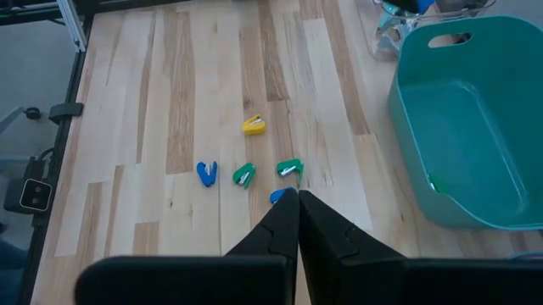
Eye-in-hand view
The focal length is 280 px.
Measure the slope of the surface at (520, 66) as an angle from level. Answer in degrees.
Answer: 82 degrees.
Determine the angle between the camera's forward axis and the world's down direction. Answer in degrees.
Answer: 24 degrees.
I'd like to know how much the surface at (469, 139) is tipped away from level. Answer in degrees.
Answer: 2 degrees.
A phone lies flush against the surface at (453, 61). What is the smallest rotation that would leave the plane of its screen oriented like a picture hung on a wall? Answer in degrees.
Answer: 4 degrees.
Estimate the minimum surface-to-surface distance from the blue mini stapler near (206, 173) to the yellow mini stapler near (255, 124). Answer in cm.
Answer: 6.7 cm.
